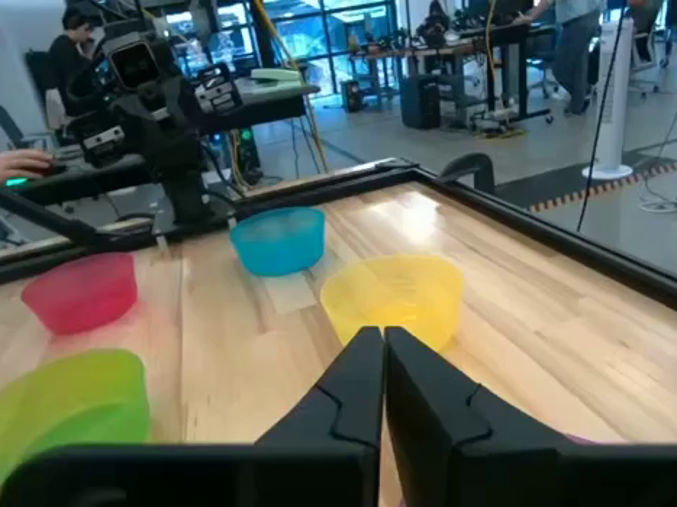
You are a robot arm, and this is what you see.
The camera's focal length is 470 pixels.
- gripper tip distance to the yellow bowl at x=399, y=290 (inches): 13.5
